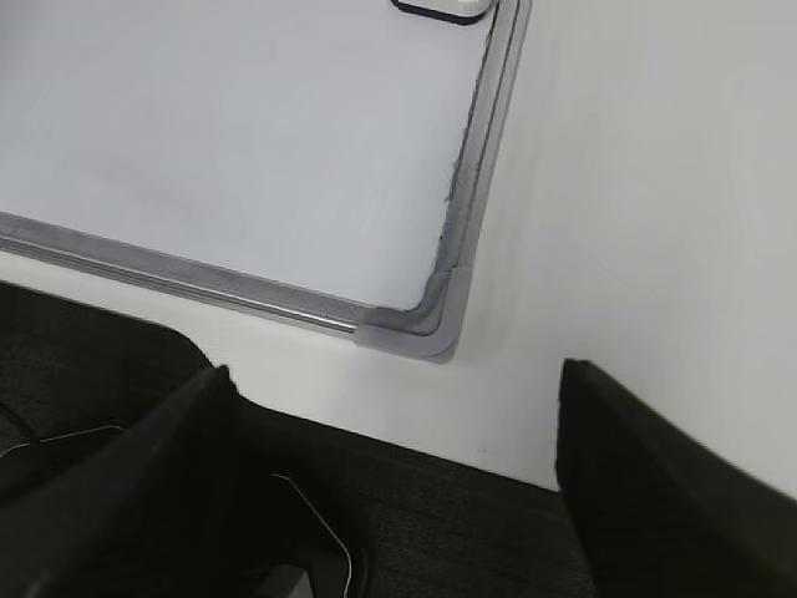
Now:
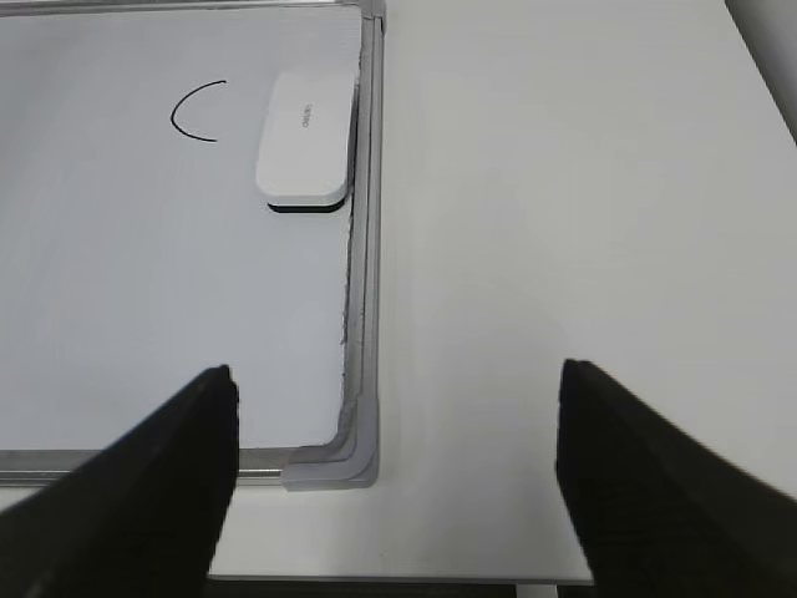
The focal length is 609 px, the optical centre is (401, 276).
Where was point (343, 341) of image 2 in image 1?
[447, 198]
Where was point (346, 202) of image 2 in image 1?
[487, 16]
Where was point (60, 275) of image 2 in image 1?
[147, 36]
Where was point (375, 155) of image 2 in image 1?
out of view
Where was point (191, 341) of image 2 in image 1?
[281, 154]
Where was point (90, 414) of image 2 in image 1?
[167, 210]
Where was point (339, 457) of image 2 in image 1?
[418, 330]
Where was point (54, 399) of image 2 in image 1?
[131, 183]
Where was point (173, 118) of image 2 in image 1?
out of view
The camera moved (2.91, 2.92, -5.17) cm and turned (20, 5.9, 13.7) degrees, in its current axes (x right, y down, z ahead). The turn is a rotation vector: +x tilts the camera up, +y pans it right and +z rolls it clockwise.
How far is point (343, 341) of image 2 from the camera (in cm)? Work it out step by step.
Match in image 1: (447, 198)
Lens distortion: small
Without the rotation = (447, 198) rotated by (-20, -5.9, -13.7) degrees = (390, 410)
Shift in y = 410 - 341 = 69 px
Pixels from centre = 410 - 276 = 134 px
Depth = (focal length · move down - pixels from centre · move ahead) / shift = (609 · 2.92 - 134 · (-5.17)) / 69 = (1778.28 - (-692.78)) / 69 = 2471.06 / 69 = 35.8 cm
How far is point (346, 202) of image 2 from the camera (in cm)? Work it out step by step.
Match in image 1: (487, 16)
Lens distortion: small
Without the rotation = (487, 16) rotated by (-20, -5.9, -13.7) degrees = (385, 237)
Shift in x = 385 - 346 = 39 px
Pixels from centre = 385 - 401 = -16 px
Depth = (focal length · move right - pixels from centre · move ahead) / shift = (609 · 2.91 - (-16) · (-5.17)) / 39 = (1772.19 - 82.72) / 39 = 1689.47 / 39 = 43.3 cm
